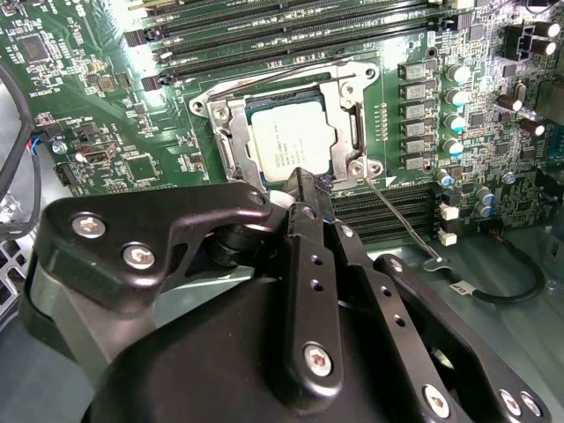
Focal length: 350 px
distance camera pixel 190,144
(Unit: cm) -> 20.4
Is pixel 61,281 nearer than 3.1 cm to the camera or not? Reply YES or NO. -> NO.
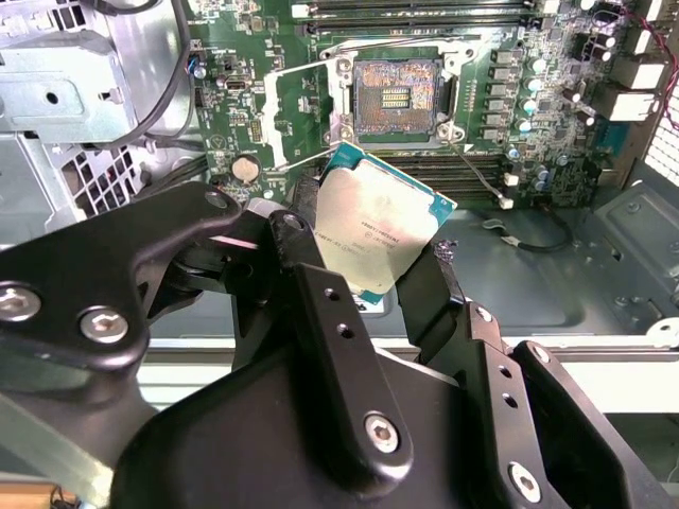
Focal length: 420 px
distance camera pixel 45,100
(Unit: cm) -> 21.9
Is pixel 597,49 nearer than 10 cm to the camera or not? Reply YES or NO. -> NO.
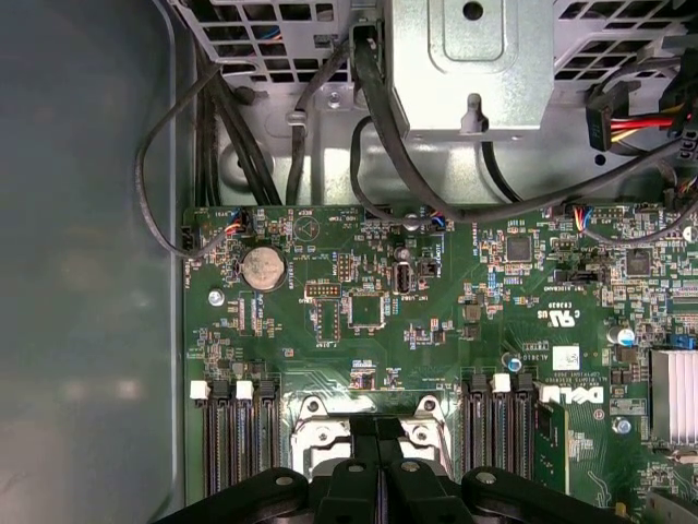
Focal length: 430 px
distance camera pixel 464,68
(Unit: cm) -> 12.7
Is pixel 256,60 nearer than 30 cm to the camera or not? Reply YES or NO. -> YES.
